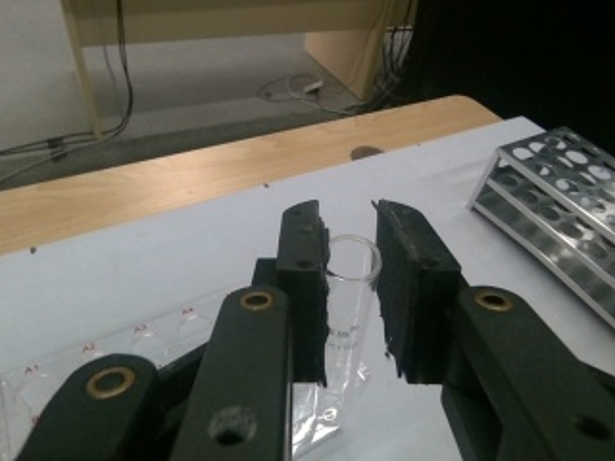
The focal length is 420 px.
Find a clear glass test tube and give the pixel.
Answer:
[344, 296]

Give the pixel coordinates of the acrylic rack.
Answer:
[47,381]

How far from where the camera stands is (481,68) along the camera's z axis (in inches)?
49.00

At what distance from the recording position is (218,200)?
0.377 meters

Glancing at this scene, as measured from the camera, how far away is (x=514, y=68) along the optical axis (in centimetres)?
114.5

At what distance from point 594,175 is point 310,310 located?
1.226 feet

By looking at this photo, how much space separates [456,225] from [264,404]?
0.378m

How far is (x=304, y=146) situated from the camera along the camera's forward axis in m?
0.490

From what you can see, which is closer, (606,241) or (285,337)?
(285,337)

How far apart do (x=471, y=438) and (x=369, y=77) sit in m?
1.961

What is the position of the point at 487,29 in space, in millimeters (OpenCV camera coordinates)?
(513, -574, 1189)

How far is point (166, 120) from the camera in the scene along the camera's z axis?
1657mm

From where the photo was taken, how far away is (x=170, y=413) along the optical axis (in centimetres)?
6.5

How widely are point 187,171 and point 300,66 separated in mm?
1899

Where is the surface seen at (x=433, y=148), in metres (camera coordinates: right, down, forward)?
(0.147, -0.095, 0.487)

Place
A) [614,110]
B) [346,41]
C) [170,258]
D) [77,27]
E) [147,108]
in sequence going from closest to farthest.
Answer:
[170,258] < [614,110] < [77,27] < [147,108] < [346,41]

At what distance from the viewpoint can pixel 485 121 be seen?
23.15 inches

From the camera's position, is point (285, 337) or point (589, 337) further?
point (589, 337)

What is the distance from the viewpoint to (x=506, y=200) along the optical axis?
0.394 meters
